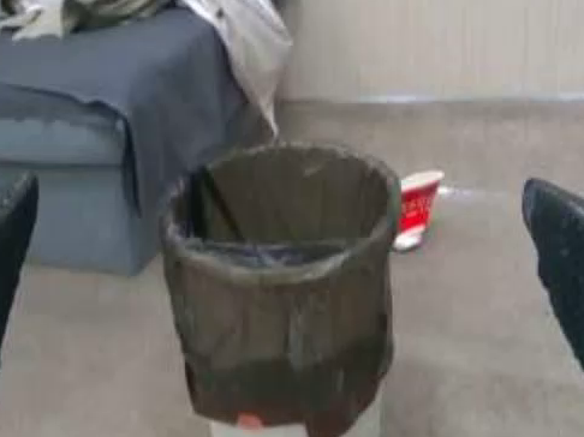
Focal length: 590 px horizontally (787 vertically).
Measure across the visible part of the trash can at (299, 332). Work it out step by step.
Actual span: about 21.5 cm
Edge pixels: (175, 327), (390, 337)
Apparent span = sqrt((390 - 175)^2 + (337 - 327)^2) = 215 px
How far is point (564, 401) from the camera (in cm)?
70.5
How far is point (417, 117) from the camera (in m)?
1.431
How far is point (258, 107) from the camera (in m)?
1.345
